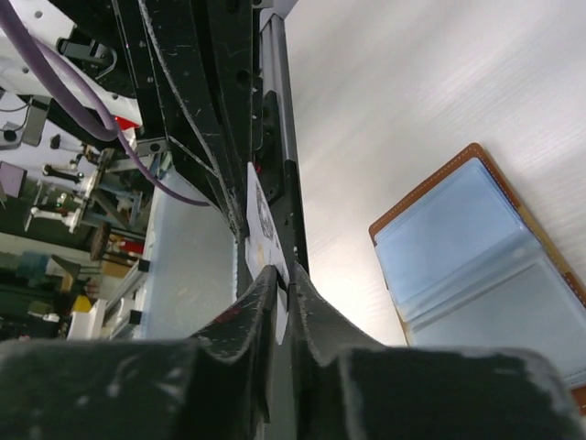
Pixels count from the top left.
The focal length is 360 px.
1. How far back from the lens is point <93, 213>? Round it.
338 centimeters or so.
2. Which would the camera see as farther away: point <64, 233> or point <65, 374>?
Point <64, 233> is further away.
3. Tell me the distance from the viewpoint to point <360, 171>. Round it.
Maybe 33 centimeters.
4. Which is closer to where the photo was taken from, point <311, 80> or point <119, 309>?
point <311, 80>
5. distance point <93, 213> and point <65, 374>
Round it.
383 centimeters or so.
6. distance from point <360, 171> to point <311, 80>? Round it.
roughly 19 centimeters
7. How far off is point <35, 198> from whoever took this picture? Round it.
Roughly 333 centimeters from the viewpoint.
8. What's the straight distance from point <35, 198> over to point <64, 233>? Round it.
Around 48 centimeters, point to point.
